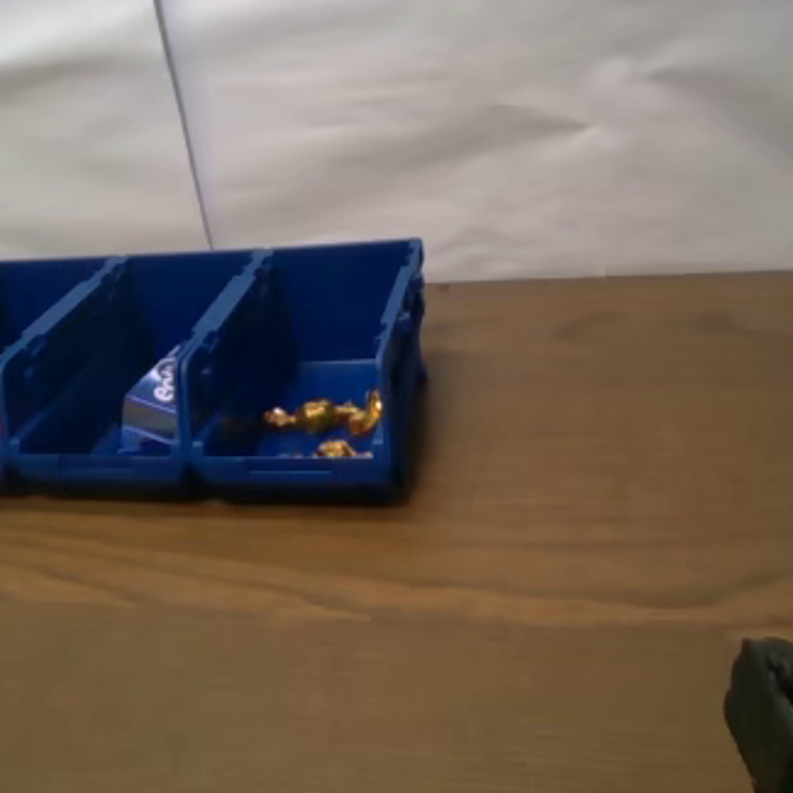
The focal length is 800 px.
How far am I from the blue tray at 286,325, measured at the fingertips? About 0.405 m.
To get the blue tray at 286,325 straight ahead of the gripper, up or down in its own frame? Down.
